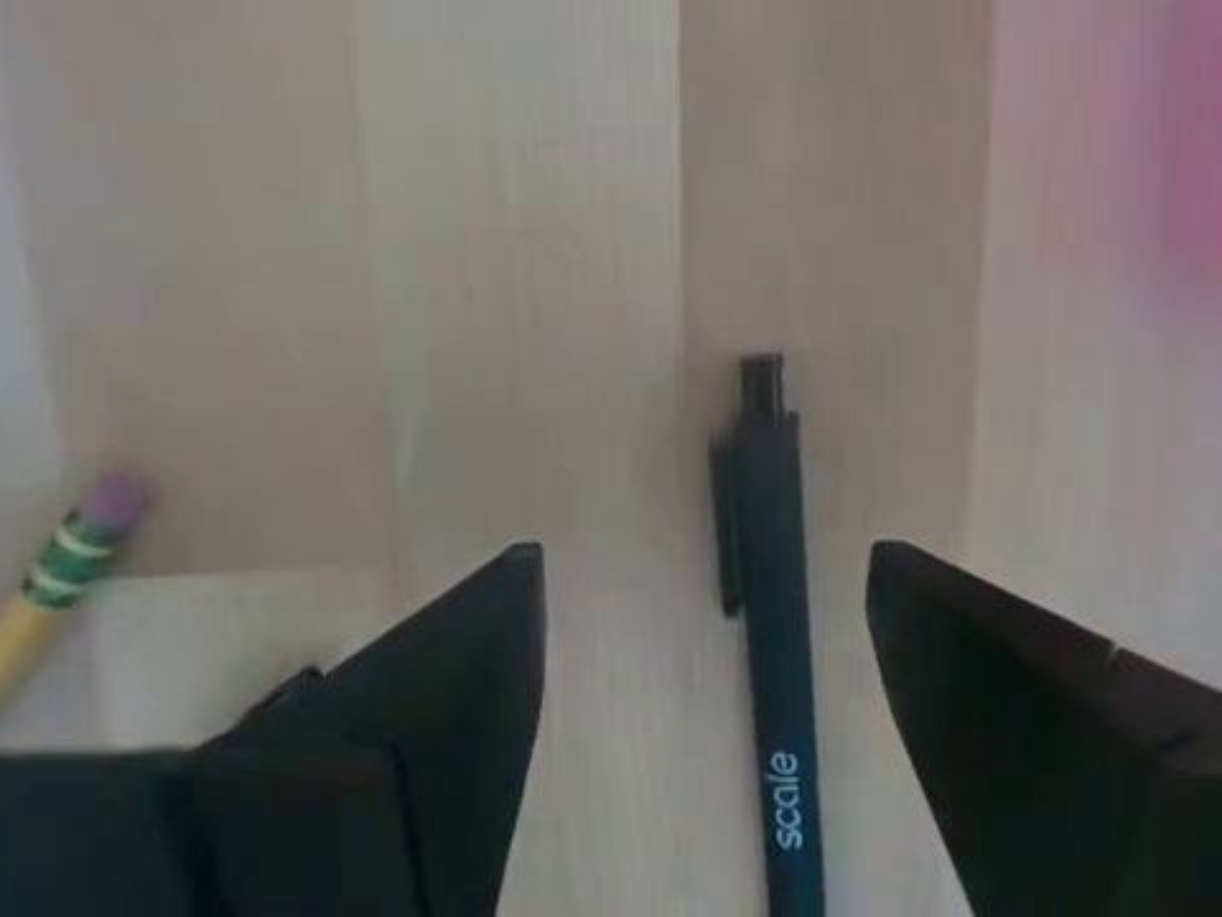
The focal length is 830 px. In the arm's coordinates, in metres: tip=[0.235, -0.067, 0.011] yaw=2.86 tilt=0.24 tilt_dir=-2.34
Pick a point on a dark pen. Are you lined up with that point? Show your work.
Dark pen: at (772, 640)
Going straight down, the gripper lands at: (672, 549)
Offset right in the picture ≈ 0.017 m
Offset up in the picture ≈ -0.016 m
Picture right, in the arm's axes = (cos(yaw), sin(yaw)) = (cos(2.86), sin(2.86)) = (-0.961, 0.278)
Picture up, in the arm's axes = (-sin(yaw), cos(yaw)) = (-0.278, -0.961)
Move = offset right × picture right + offset up × picture up = 0.017 × (-0.961, 0.278) + (-0.016) × (-0.278, -0.961) = (-0.012, 0.020) m
Target = tip + move = (0.235, -0.067) + (-0.012, 0.020) = (0.223, -0.047) m
Length of the move = √((-0.012)² + 0.020²) = 0.023 m
Lined up (within 0.02 m)? 0.023 ≥ 0.02, so no
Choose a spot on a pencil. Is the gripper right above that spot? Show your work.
Pencil: at (29, 612)
Going straight down, the gripper lands at: (672, 549)
Offset right in the picture ≈ -0.096 m
Offset up in the picture ≈ -0.005 m
Picture right, in the arm's axes = (cos(yaw), sin(yaw)) = (cos(2.86), sin(2.86)) = (-0.961, 0.278)
Picture up, in the arm's axes = (-sin(yaw), cos(yaw)) = (-0.278, -0.961)
Move = offset right × picture right + offset up × picture up = -0.096 × (-0.961, 0.278) + (-0.005) × (-0.278, -0.961) = (0.094, -0.022) m
Target = tip + move = (0.235, -0.067) + (0.094, -0.022) = (0.329, -0.089) m
Length of the move = √(0.094² + (-0.022)²) = 0.097 m
Lined up (within 0.02 m)? 0.097 ≥ 0.02, so no
